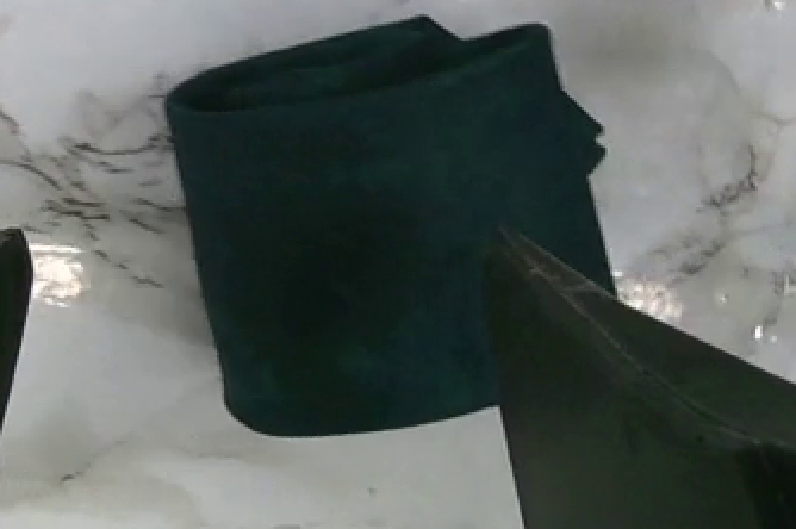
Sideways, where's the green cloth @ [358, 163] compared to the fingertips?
0.019 m to the right
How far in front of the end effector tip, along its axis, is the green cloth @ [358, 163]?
0.025 m
